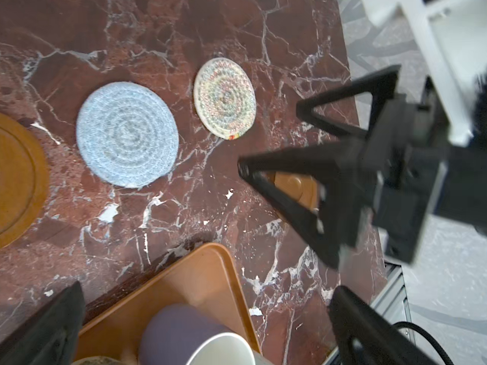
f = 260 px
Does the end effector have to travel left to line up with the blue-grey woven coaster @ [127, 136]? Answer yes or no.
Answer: yes
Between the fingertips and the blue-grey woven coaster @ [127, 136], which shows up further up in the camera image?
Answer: The blue-grey woven coaster @ [127, 136] is further up in the camera image.
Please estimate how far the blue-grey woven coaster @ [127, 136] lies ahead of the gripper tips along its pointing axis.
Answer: Close to 18.7 cm.
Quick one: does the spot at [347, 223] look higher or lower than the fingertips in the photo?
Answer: The spot at [347, 223] is higher in the photo.
